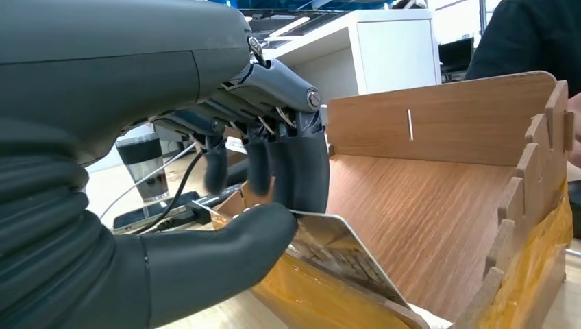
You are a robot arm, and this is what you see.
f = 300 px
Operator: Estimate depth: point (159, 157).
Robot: 62.4 centimetres.
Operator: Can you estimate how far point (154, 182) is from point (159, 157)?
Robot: 5.5 centimetres.
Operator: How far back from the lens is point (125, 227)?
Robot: 45.1 centimetres.
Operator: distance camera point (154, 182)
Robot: 62.8 centimetres.
